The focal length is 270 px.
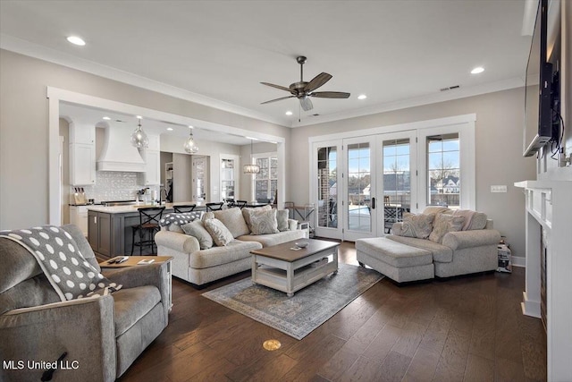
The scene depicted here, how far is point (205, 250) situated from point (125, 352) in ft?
5.62

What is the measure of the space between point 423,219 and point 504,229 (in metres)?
1.49

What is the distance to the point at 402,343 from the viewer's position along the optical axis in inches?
88.4

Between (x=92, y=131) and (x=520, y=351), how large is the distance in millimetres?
8649

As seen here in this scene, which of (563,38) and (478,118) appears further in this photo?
(478,118)

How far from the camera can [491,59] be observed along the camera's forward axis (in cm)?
365

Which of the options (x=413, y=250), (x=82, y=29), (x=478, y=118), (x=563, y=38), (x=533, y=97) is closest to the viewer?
(x=563, y=38)

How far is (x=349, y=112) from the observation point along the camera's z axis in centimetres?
605

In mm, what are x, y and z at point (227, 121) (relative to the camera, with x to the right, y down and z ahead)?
(-1192, -1420, 5559)

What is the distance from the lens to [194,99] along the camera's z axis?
16.1ft

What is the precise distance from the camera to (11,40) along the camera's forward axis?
304 centimetres

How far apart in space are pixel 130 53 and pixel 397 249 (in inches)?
168

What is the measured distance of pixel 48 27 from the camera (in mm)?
2865

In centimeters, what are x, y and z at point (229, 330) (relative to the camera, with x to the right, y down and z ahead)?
(-51, 126, 246)

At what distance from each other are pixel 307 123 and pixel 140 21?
14.8 feet

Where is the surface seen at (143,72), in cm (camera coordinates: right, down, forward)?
(-208, -172, 399)

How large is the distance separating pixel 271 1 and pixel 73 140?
6.45 m

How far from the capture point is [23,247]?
1729 mm

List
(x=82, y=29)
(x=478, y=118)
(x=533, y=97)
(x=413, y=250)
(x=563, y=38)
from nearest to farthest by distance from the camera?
(x=563, y=38) → (x=533, y=97) → (x=82, y=29) → (x=413, y=250) → (x=478, y=118)

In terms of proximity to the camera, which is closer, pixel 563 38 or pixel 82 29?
pixel 563 38

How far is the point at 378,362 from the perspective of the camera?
2.00m

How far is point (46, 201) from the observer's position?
334 cm

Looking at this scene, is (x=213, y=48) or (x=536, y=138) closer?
(x=536, y=138)
